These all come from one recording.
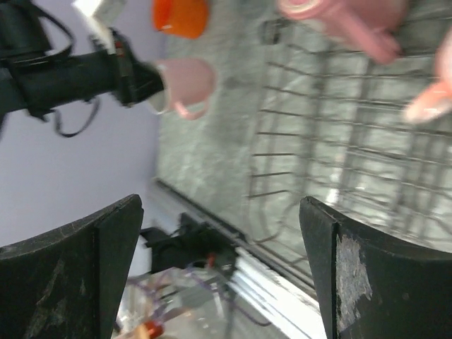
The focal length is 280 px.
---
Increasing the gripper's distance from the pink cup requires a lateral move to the left.
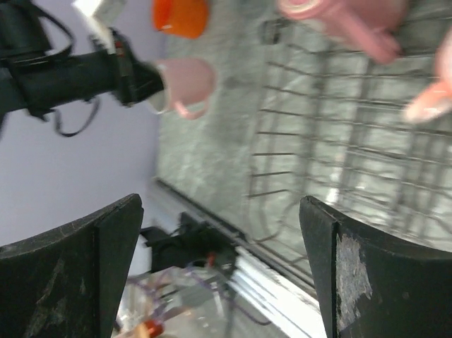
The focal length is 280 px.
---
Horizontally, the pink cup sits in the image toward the right.
